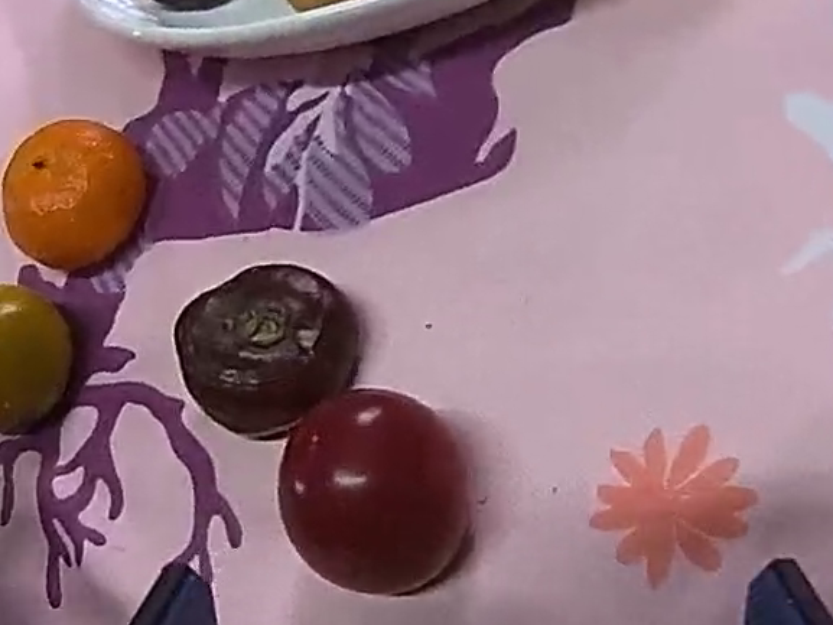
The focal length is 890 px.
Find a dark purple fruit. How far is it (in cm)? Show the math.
Pixel: (266, 351)
Opposite edges: (195, 400), (340, 290)
Span in pixels = sqrt((340 - 195)^2 + (400 - 290)^2) = 182 px
True span: about 4.2 cm
Distance = focal length * true span / span in pixels = 890 * 4.2 / 182 = 20.5 cm
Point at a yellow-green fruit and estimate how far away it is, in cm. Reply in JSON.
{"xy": [7, 355], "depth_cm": 20.9}
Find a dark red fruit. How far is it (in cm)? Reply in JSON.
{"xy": [376, 492], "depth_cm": 16.3}
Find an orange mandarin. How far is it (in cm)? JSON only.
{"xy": [74, 195], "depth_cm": 22.8}
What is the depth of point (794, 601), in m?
0.10
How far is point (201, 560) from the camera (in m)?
0.20
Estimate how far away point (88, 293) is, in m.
0.24
